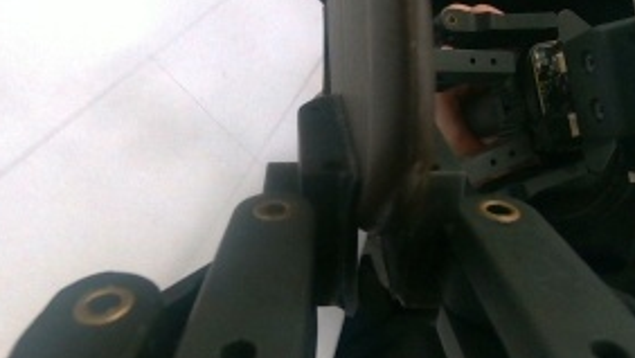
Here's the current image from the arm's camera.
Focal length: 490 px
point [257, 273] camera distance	6.7 cm.
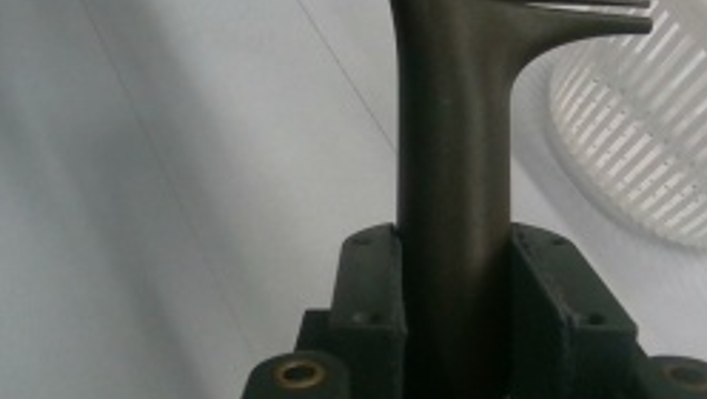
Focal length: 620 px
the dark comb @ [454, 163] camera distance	8.6 cm.
